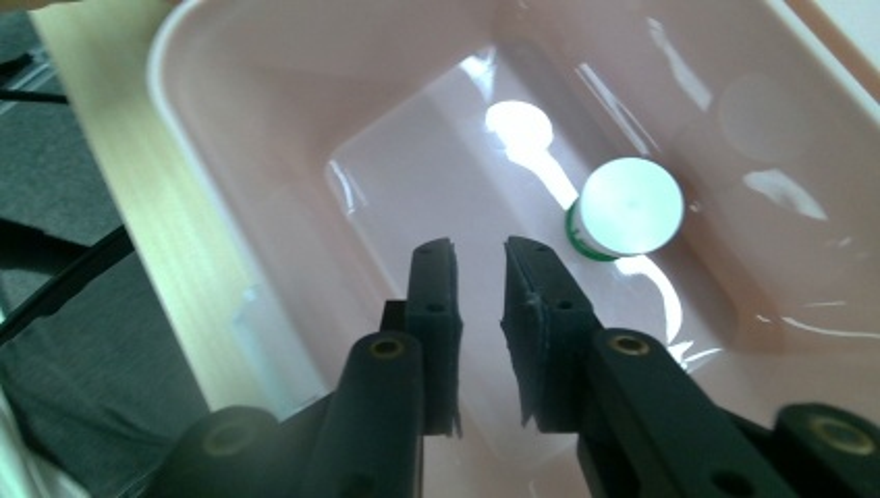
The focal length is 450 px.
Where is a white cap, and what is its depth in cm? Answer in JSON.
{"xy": [629, 208], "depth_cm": 18.1}
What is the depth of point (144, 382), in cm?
34.6
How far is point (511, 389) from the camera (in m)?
0.24
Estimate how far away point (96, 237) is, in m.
1.03
